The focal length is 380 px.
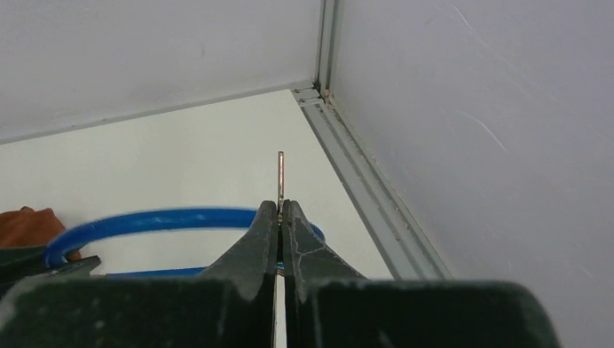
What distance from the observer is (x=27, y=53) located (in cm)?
51.9

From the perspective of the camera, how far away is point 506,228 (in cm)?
39.6

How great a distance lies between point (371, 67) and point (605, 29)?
0.33m

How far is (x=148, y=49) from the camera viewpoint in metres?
0.58

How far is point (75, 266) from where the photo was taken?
0.888 ft

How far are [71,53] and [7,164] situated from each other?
19.1 cm

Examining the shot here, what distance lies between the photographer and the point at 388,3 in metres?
0.49

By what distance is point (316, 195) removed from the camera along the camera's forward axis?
20.97 inches

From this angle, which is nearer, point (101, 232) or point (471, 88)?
point (101, 232)

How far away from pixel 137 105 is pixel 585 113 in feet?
2.00

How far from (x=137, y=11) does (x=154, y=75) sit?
108 mm

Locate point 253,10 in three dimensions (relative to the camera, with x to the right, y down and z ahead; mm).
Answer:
(-86, -260, 597)

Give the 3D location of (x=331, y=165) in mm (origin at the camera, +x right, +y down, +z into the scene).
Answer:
(35, -13, 572)

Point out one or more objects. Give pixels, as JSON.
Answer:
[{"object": "blue cable", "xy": [151, 219]}, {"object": "thin metal key", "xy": [280, 172]}]

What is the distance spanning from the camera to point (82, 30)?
525 mm

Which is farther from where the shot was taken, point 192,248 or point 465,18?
point 192,248

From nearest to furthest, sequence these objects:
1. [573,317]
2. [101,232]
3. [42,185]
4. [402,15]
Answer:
[101,232], [573,317], [402,15], [42,185]

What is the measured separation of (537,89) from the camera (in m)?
0.32
